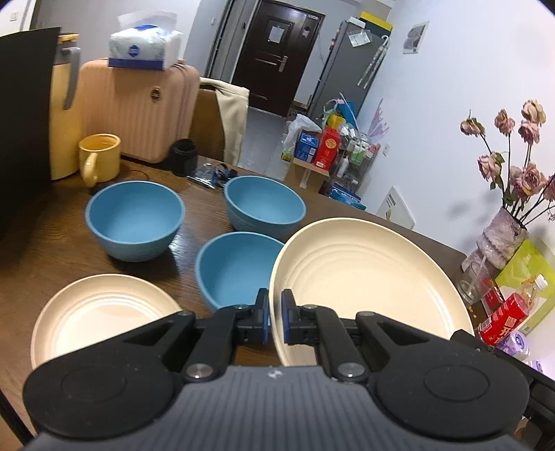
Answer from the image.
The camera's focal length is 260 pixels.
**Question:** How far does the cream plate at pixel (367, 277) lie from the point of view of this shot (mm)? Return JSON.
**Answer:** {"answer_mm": 219}

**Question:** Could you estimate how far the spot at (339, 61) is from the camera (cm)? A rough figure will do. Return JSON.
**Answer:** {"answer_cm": 244}

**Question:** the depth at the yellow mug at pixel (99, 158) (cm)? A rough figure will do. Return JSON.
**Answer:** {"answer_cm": 41}

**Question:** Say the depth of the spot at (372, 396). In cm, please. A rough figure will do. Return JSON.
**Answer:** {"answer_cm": 5}

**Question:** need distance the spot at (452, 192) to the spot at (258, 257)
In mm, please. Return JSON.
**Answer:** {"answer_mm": 1032}

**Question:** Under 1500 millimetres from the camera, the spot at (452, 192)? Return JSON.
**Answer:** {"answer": true}

